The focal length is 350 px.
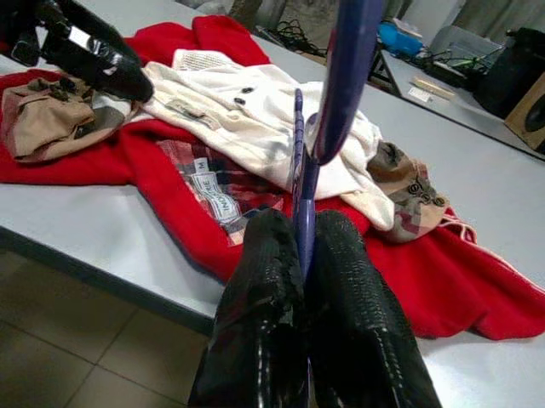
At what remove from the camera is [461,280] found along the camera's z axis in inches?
9.56

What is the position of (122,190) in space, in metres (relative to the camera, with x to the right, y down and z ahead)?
(-0.097, -0.006, 0.224)

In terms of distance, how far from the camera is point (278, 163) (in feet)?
0.842

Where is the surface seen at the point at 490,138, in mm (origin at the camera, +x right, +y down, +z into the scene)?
(486, -138, 767)

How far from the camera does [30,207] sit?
0.627ft

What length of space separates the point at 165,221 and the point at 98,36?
147 millimetres

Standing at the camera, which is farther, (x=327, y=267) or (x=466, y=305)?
(x=466, y=305)

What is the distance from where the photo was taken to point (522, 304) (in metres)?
0.262

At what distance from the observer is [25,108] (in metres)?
0.204

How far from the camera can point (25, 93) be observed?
0.701 feet

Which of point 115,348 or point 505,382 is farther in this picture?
point 115,348

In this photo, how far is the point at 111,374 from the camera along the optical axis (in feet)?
2.604

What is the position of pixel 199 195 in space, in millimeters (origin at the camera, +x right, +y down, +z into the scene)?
(-48, -3, 230)

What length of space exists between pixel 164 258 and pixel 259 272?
14.4cm

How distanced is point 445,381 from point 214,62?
0.361 m

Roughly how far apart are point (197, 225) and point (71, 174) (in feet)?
0.283

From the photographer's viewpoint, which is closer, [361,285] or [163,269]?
[361,285]

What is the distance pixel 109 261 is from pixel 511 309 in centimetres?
28.1

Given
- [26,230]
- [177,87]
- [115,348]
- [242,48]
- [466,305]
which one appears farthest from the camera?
[115,348]

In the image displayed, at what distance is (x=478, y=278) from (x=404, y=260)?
6.3 centimetres

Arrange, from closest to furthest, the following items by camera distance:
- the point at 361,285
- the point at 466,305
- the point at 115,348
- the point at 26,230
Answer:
the point at 361,285 < the point at 26,230 < the point at 466,305 < the point at 115,348

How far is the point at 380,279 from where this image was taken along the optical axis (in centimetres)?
6.7

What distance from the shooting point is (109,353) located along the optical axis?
82.3 centimetres
